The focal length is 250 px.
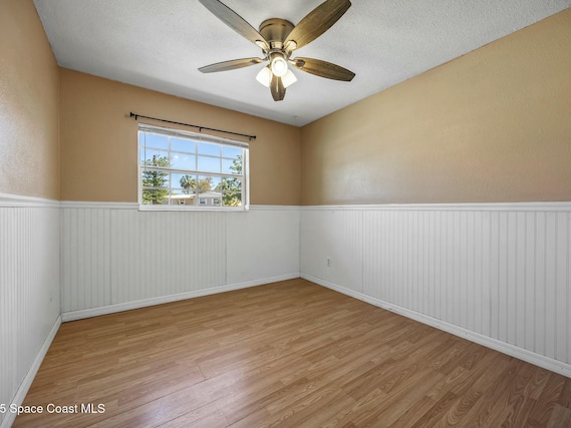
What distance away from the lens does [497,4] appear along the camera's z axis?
5.44ft

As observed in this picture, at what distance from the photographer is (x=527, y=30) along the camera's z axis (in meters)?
1.83

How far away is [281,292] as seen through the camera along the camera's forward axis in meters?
3.38

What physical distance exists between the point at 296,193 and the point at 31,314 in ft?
10.6

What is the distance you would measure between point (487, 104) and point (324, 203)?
214cm

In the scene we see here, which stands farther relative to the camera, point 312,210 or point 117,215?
point 312,210

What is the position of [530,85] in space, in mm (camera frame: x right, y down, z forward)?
(1831, -958, 1826)

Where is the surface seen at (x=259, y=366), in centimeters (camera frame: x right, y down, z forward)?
(-18, 108, 177)

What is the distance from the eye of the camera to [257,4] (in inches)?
67.0

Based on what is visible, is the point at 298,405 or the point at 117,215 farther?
the point at 117,215

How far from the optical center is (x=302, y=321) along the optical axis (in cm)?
248

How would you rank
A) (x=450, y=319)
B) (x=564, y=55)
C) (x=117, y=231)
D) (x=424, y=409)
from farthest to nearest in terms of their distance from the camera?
1. (x=117, y=231)
2. (x=450, y=319)
3. (x=564, y=55)
4. (x=424, y=409)

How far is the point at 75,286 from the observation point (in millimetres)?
2540

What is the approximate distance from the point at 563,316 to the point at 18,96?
3.77 metres

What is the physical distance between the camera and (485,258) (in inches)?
81.2

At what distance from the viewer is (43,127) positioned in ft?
6.54

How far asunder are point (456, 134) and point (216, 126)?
2.76m

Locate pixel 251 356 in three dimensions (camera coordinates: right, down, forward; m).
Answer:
(-0.25, 1.08, 1.90)

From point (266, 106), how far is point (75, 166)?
2252 mm

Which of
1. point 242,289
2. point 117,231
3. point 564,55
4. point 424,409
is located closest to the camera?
point 424,409

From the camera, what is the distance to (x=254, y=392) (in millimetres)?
1521

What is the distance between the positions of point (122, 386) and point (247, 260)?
2.15 meters

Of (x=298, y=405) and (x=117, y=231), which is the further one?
(x=117, y=231)
